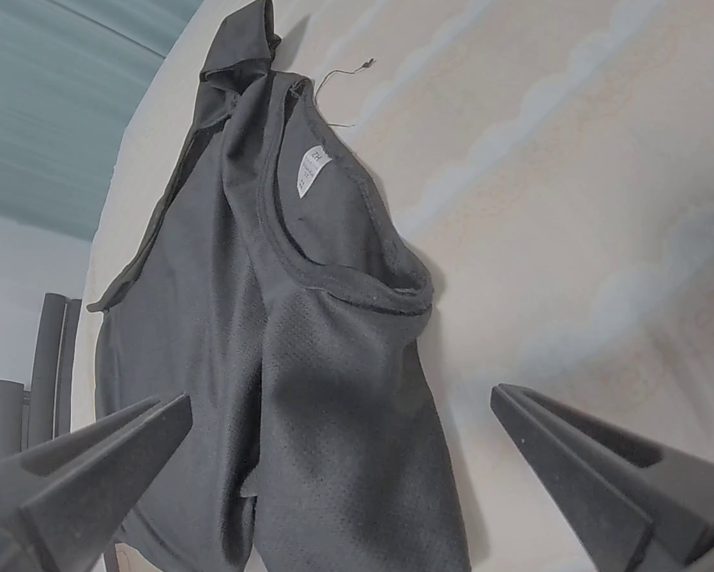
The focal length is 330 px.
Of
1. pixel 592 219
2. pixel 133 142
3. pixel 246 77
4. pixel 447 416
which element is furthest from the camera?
pixel 133 142

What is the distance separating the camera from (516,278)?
108 mm

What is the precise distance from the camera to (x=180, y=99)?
0.483 metres

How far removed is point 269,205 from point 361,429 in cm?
14.6

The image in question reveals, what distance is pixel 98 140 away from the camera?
4.557ft

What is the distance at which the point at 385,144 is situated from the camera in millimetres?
156

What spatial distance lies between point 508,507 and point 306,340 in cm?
9.2

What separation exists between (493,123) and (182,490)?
1.000ft

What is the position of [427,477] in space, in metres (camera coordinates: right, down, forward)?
(0.024, 0.064, 0.105)

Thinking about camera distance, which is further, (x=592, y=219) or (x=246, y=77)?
(x=246, y=77)

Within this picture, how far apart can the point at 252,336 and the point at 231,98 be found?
23.3 centimetres

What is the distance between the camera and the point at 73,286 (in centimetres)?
188.1

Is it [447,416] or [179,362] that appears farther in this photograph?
[179,362]

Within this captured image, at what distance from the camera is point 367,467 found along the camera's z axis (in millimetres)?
104

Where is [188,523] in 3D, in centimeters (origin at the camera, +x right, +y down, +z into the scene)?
(-12.0, 18.2, 20.5)

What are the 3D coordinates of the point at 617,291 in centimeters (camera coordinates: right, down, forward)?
(7.8, 0.4, 8.6)

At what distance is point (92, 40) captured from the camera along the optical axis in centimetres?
94.1

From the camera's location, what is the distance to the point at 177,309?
0.274 metres

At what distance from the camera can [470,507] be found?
0.338ft

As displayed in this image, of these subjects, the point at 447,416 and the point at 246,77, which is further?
the point at 246,77

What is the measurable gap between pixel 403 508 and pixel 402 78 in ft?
0.624

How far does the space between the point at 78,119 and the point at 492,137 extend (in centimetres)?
203.9

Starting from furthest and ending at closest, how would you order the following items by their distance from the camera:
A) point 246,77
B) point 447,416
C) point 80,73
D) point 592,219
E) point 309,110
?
1. point 80,73
2. point 246,77
3. point 309,110
4. point 447,416
5. point 592,219
